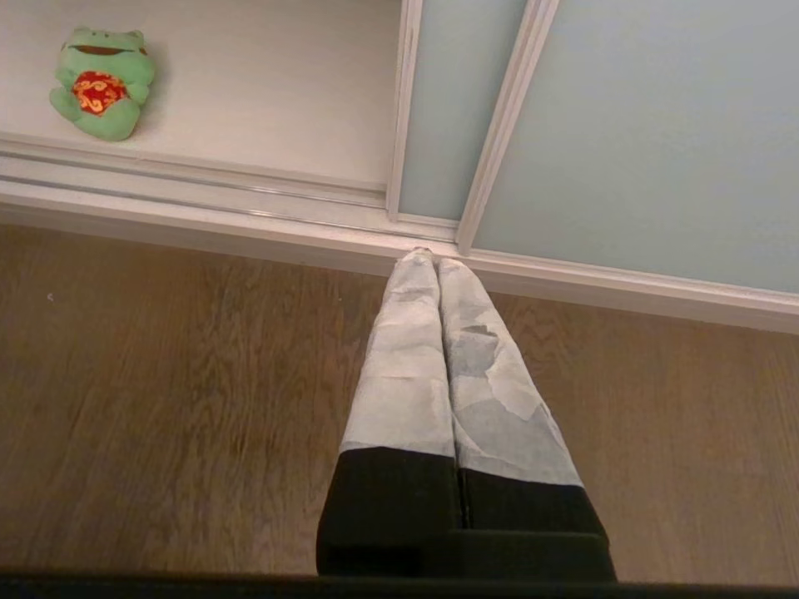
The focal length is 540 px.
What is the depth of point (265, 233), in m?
0.738
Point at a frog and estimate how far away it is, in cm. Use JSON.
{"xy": [101, 81], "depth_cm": 72.7}
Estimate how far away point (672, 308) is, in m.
0.767
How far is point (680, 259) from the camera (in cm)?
67.7
